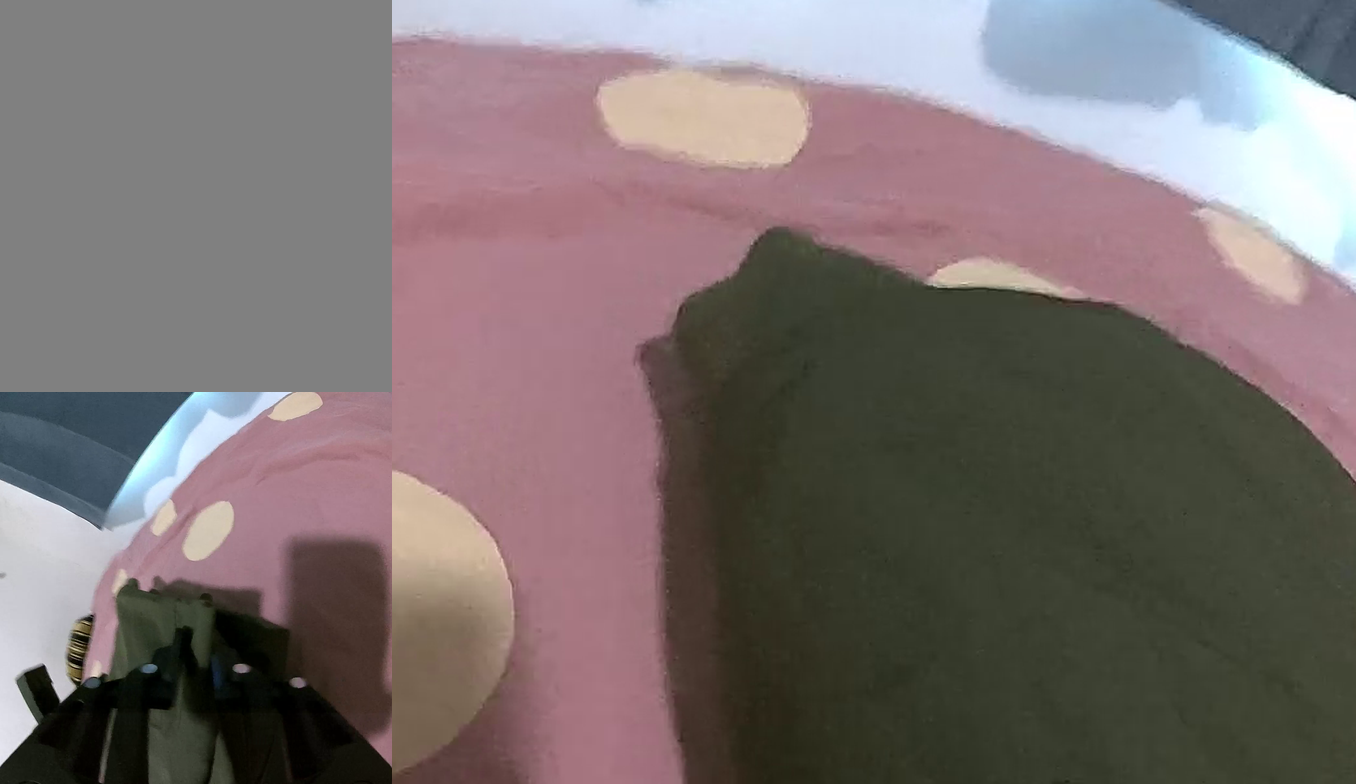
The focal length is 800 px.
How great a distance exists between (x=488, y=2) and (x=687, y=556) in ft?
1.847

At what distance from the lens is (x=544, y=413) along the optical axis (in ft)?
0.683

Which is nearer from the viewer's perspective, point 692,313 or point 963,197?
point 692,313

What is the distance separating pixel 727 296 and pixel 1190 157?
2.087 ft

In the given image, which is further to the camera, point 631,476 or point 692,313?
point 692,313

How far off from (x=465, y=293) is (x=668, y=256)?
0.074 m

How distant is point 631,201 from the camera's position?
30.4 centimetres

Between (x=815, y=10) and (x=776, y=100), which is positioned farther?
(x=815, y=10)

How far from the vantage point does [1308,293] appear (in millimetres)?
525

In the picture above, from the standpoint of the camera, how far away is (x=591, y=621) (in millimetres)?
165

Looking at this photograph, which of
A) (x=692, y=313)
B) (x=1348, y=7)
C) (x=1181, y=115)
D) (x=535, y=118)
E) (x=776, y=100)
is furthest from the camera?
(x=1181, y=115)

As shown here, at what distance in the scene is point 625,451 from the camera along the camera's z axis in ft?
0.677

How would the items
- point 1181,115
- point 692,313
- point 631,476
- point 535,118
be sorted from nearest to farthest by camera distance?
point 631,476, point 692,313, point 535,118, point 1181,115

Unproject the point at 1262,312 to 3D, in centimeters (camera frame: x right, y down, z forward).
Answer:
(23.5, -6.1, 45.5)

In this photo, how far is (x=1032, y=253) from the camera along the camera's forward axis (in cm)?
38.1

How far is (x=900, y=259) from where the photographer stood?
1.093 ft

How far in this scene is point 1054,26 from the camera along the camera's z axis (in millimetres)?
635

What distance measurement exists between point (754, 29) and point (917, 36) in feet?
0.429

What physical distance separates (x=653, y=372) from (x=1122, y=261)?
278 mm

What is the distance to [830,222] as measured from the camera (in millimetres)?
336

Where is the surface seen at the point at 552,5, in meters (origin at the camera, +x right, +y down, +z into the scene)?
(-0.241, -0.321, 0.550)

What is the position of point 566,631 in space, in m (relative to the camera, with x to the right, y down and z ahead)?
(-0.068, 0.050, 0.161)

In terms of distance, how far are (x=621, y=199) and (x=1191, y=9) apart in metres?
0.466
